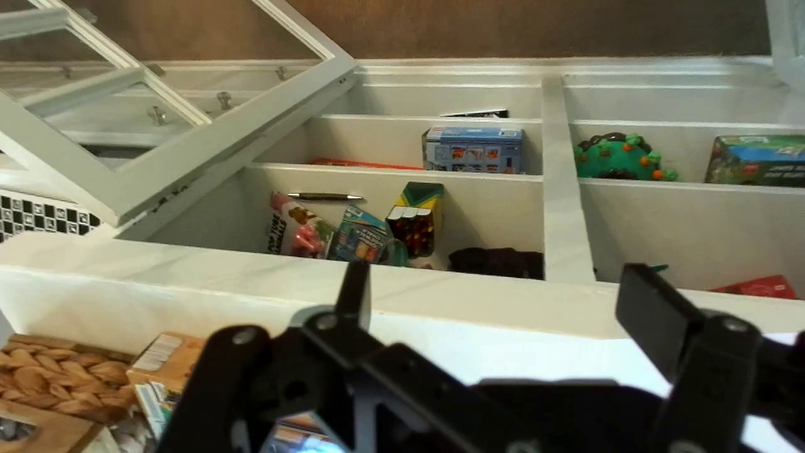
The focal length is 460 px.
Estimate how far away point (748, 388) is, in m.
0.086
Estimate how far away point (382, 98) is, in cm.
129.5
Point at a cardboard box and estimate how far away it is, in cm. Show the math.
Location: (482, 150)
Edges: (423, 147), (521, 151)
Size in the image = sqrt((521 - 423)^2 + (151 - 147)^2) = 98 px
Physical size ≈ 19.7 cm
Depth = focal length * physical size / size in the image = 460 * 19.7 / 98 = 92.5 cm
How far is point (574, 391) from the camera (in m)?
0.095
